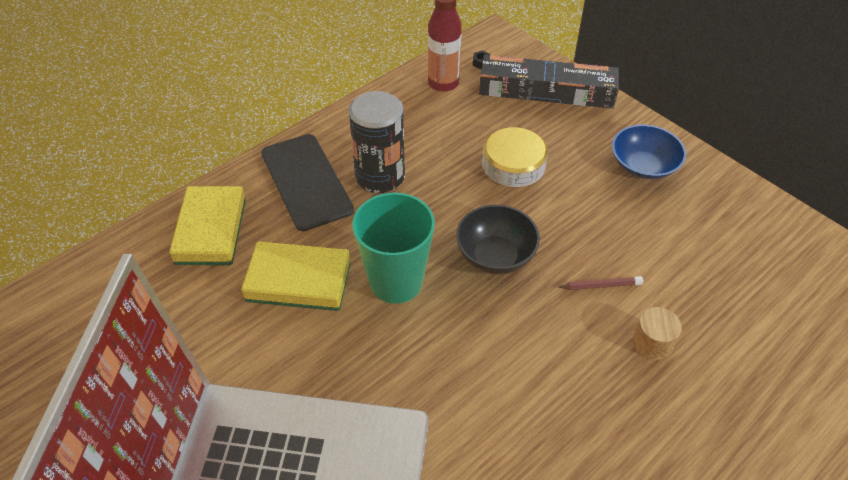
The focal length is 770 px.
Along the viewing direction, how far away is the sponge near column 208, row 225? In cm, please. 94.0
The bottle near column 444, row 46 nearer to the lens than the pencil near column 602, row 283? nope
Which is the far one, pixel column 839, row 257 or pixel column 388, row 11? pixel column 388, row 11
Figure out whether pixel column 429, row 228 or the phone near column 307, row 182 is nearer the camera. pixel column 429, row 228
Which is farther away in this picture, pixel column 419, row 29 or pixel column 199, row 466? pixel column 419, row 29
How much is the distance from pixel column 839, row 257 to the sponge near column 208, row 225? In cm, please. 76.7
